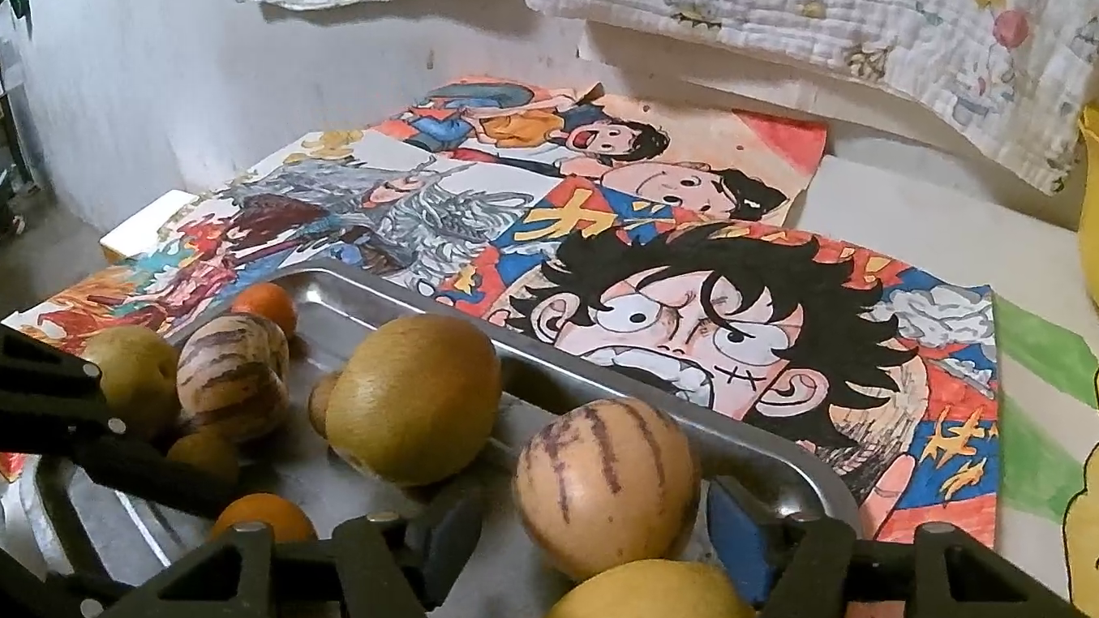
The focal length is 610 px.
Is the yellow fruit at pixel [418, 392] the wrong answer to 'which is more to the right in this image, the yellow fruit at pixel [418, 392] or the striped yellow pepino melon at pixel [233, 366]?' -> no
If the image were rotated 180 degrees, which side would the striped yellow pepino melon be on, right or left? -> right
